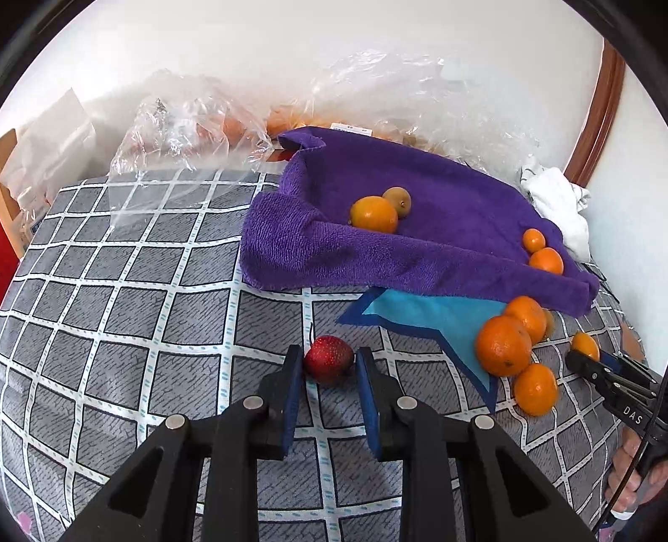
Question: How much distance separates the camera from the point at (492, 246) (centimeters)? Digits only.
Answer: 23.3

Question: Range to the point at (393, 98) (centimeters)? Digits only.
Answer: 33.1

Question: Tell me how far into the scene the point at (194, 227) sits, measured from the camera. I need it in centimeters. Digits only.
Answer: 17.1

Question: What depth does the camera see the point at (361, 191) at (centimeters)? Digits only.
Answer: 24.0

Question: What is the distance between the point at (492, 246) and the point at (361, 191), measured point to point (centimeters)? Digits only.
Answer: 14.6

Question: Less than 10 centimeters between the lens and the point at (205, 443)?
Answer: yes

